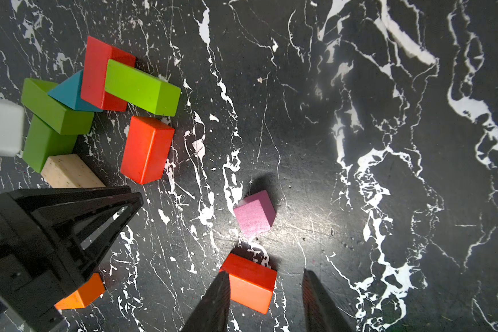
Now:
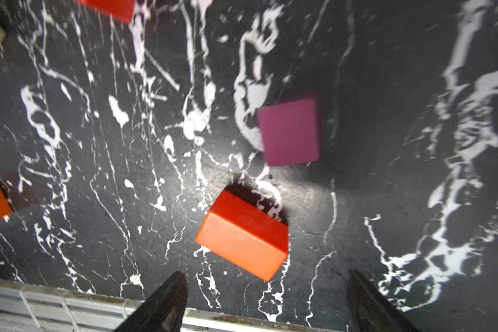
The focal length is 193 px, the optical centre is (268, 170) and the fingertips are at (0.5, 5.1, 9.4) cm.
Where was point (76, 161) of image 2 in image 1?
[142, 250]
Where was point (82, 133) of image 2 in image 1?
[145, 232]
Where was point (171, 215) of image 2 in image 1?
[200, 275]
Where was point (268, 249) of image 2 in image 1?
[260, 290]
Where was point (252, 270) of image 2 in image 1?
[256, 308]
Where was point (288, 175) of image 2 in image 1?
[267, 236]
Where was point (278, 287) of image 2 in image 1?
[283, 321]
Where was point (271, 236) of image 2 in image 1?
[262, 280]
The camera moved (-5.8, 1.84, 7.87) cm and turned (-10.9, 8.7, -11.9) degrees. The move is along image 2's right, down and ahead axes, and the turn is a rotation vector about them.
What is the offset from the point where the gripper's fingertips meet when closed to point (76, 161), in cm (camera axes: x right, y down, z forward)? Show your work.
Same point in image 1: (142, 250)
Lens distortion: small, but non-square pixels can throw off triangulation
Depth ~ 16.0 cm
Right of the camera = (x - centre x) * depth / focal length = (76 - 268) * 16.0 / 193 = -15.9 cm
Down from the camera = (y - centre y) * depth / focal length = (161 - 170) * 16.0 / 193 = -0.7 cm
From the fingertips = (right, down, depth) - fingertips = (-15.9, -0.7, 16.0) - (0.5, 5.1, 9.4) = (-16.4, -5.8, 6.6) cm
Between the fingers? no
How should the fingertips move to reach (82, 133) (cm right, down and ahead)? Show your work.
Same point in image 1: (145, 232)
Lens distortion: small, but non-square pixels can throw off triangulation
Depth ~ 15.1 cm
Right of the camera = (x - centre x) * depth / focal length = (82 - 268) * 15.1 / 193 = -14.6 cm
Down from the camera = (y - centre y) * depth / focal length = (133 - 170) * 15.1 / 193 = -2.9 cm
From the fingertips = (right, down, depth) - fingertips = (-14.6, -2.9, 15.1) - (0.5, 5.1, 9.4) = (-15.1, -8.0, 5.7) cm
Between the fingers? no
